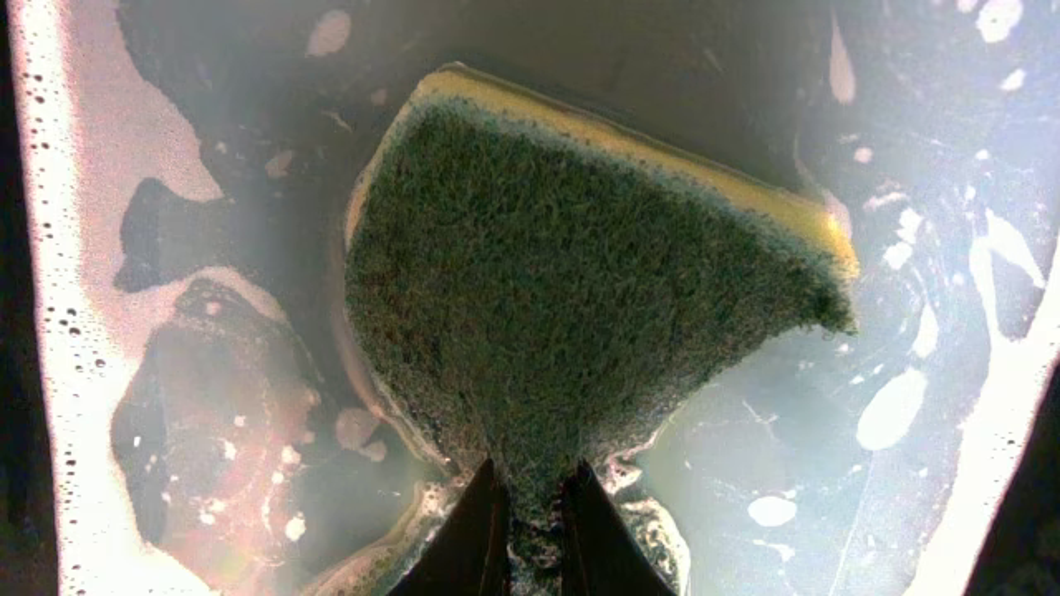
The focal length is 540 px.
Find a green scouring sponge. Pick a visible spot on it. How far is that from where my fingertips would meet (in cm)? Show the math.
Where the fingertips would meet: at (529, 489), depth ≈ 9.5 cm
Green scouring sponge: at (580, 265), depth ≈ 8.6 cm
Forward = object depth - fingertip depth = 8.6 - 9.5 = -0.9 cm
Right of the fingertips ≈ 0.8 cm
Down from the fingertips ≈ -3.9 cm
Total distance = sqrt(forward^2 + right^2 + down^2) = sqrt((-0.9)^2 + 0.8^2 + (-3.9)^2) = 4.1 cm
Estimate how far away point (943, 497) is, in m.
0.11
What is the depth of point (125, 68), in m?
0.08
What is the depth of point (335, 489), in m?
0.10
